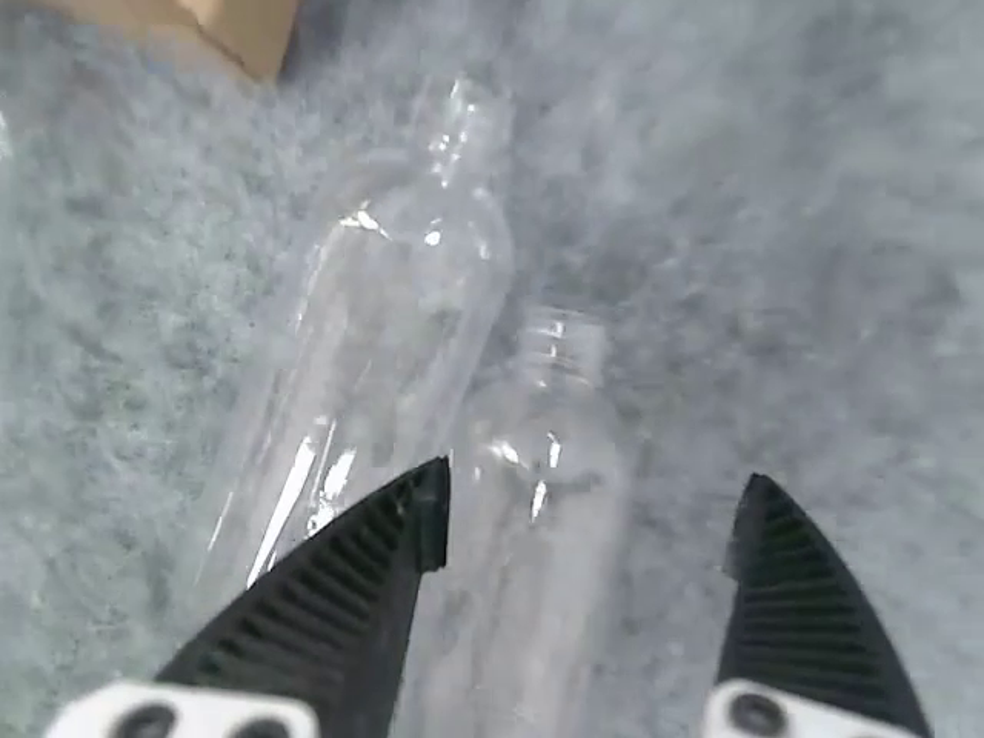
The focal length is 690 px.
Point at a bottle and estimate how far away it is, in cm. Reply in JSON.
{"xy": [394, 303], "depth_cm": 16.4}
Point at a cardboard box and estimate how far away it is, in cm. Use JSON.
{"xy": [243, 34], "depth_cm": 13.0}
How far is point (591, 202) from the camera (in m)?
0.166
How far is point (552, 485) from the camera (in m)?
0.180
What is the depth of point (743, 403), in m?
0.183
